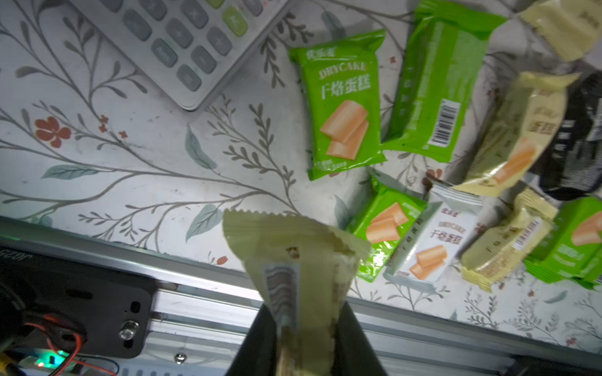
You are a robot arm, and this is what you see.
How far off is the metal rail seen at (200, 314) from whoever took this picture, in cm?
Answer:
~17.7 cm
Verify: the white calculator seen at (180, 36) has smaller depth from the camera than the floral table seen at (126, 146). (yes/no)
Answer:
yes
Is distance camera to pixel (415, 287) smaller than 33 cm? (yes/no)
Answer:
yes
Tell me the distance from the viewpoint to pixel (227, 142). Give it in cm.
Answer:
~13.6 cm
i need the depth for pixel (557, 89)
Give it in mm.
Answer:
~131 mm
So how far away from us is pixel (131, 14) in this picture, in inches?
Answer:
~3.9 in
